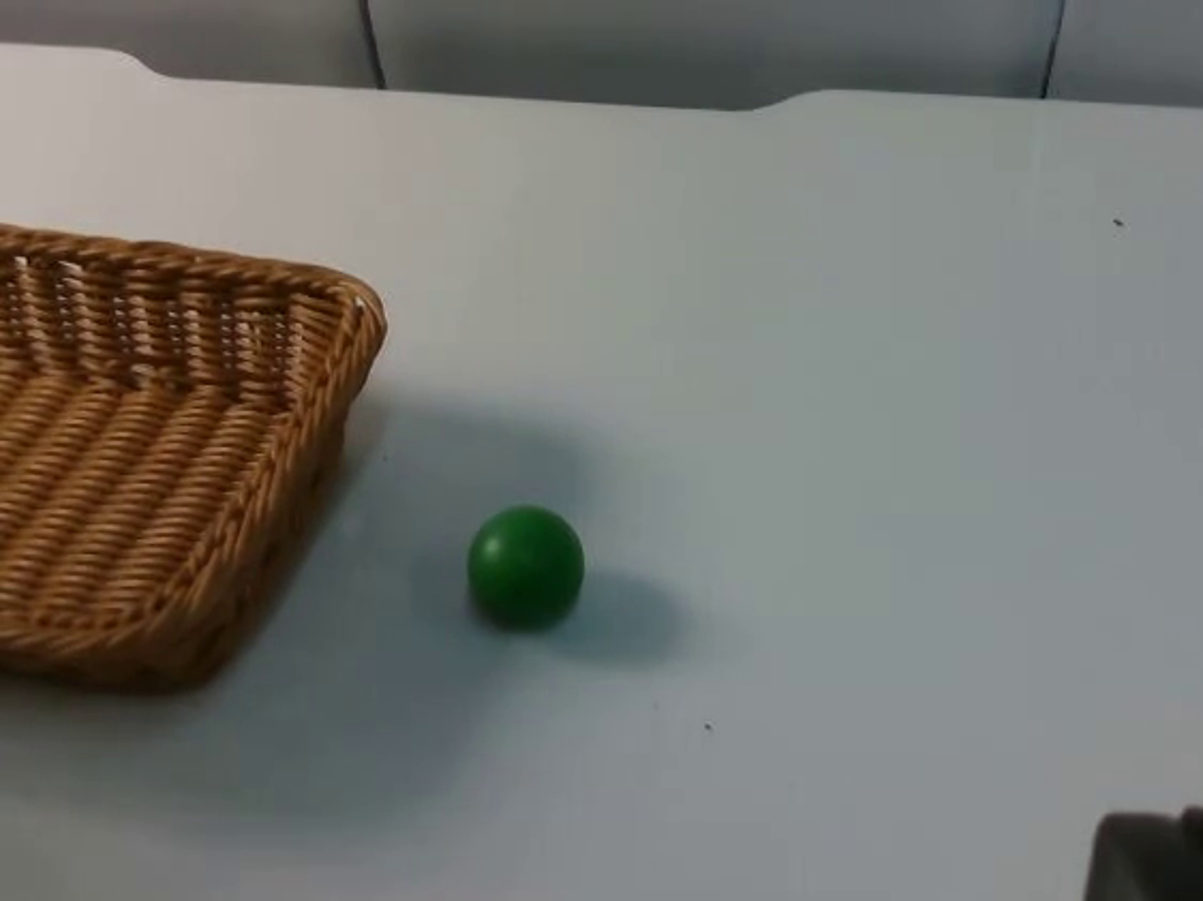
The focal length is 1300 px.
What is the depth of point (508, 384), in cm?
59.1
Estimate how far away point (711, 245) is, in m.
0.663
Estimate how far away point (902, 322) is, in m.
0.619
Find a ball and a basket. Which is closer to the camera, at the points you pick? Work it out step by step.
Ball: pixel (525, 566), depth ≈ 47.1 cm
Basket: pixel (150, 450), depth ≈ 54.7 cm
Depths: 47.1 < 54.7
Closer: ball
